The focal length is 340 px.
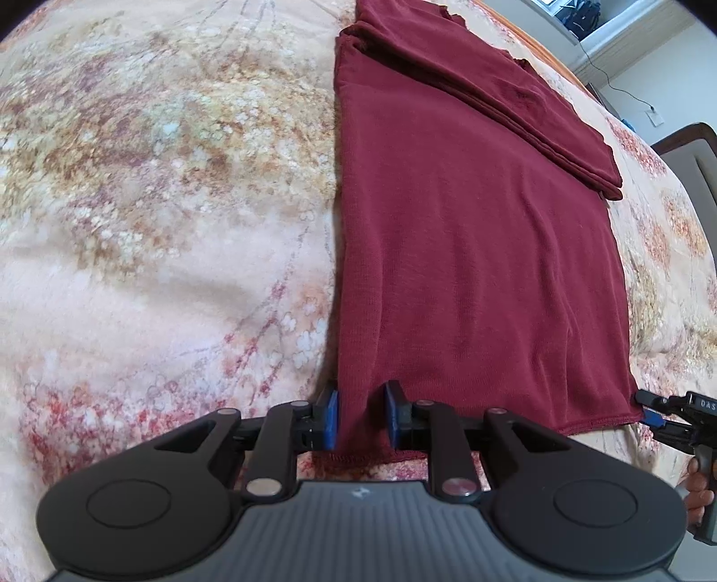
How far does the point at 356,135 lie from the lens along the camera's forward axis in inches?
7.57

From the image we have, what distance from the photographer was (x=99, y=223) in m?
0.116

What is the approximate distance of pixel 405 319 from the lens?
0.571 ft

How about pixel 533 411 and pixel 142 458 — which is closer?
pixel 142 458

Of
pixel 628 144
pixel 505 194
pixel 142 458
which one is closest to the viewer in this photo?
pixel 142 458

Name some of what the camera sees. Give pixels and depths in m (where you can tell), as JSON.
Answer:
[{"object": "band", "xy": [484, 94]}, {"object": "floral bedspread", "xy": [157, 202], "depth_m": 0.131}, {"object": "dark red garment", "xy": [475, 251], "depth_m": 0.206}]

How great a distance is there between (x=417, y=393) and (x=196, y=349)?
0.341 feet

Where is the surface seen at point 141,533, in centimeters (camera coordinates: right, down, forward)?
(-4.0, 4.0, 4.1)

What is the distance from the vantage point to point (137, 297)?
12.1cm

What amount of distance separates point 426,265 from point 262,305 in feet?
0.306

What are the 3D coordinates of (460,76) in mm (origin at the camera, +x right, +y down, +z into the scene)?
(96, -231, 261)

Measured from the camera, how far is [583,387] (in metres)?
0.230

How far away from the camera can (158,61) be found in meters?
0.137

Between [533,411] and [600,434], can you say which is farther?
[600,434]

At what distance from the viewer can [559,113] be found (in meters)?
0.340

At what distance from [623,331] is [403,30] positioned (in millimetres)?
400

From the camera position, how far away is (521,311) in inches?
8.47

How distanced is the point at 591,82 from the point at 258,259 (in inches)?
119.22
